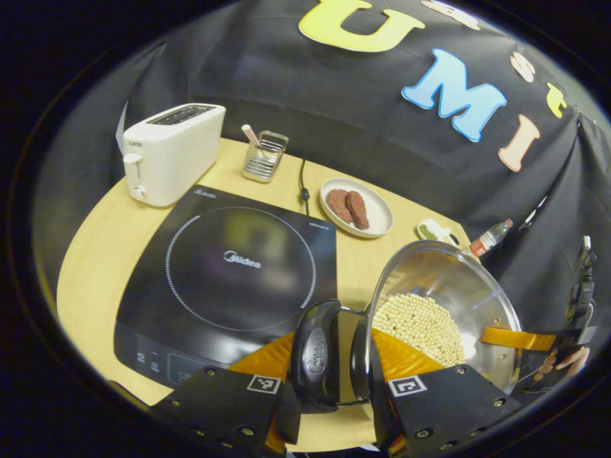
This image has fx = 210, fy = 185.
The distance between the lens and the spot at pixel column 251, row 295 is 24.3 cm.
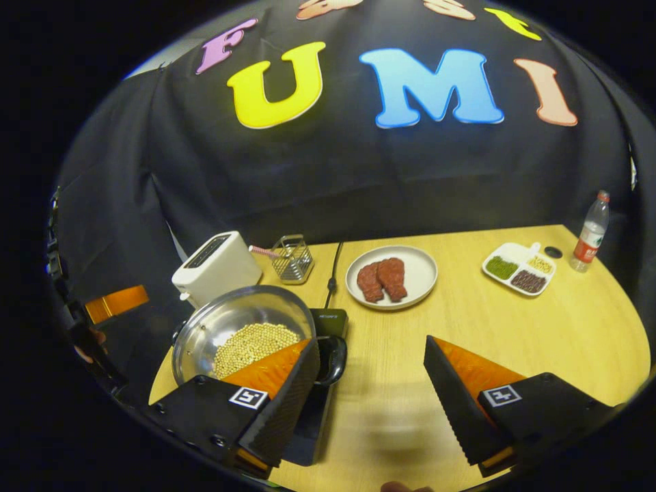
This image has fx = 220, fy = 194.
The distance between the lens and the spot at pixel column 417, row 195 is 55.0 cm.
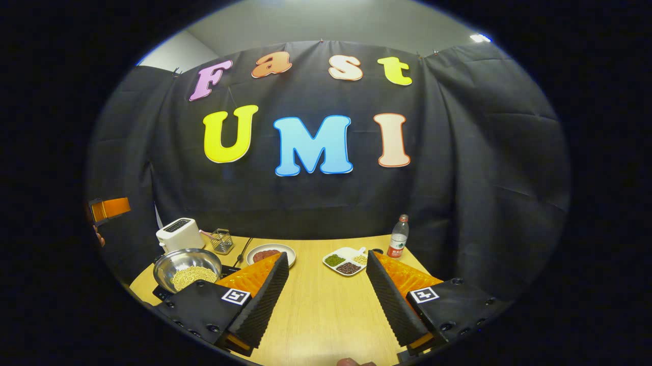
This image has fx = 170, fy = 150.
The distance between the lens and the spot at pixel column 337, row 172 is 71.2 cm.
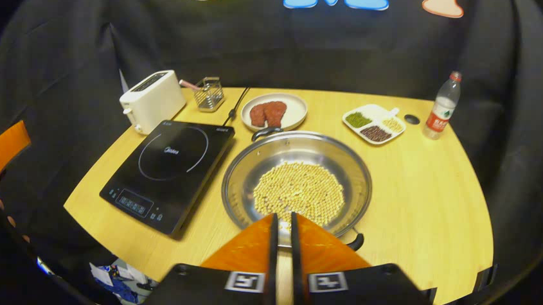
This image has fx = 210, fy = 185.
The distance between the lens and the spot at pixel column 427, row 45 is 45.3 cm.
